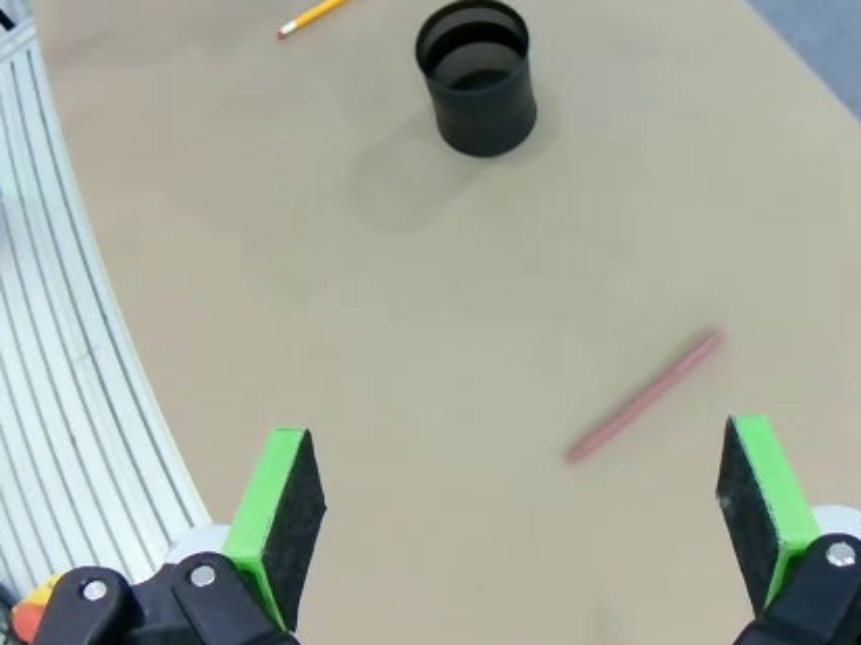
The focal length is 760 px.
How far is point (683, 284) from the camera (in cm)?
54.4
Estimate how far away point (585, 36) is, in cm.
63.1
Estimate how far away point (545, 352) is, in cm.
53.4
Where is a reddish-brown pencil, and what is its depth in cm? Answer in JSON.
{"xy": [643, 396], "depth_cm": 51.2}
